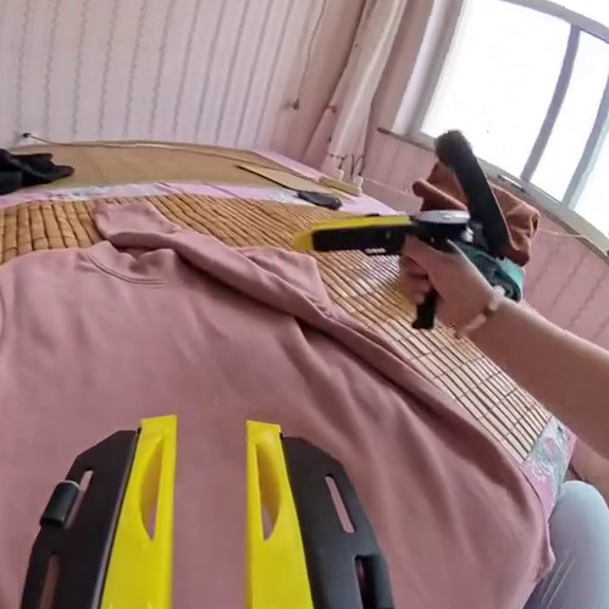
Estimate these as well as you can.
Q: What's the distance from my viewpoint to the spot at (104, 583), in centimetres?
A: 4cm
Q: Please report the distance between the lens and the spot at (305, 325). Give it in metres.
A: 0.42m
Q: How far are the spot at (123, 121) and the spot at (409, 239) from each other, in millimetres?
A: 1915mm
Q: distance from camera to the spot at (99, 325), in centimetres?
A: 28cm
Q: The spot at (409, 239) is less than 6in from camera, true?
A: No
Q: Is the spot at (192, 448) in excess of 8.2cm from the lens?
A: Yes
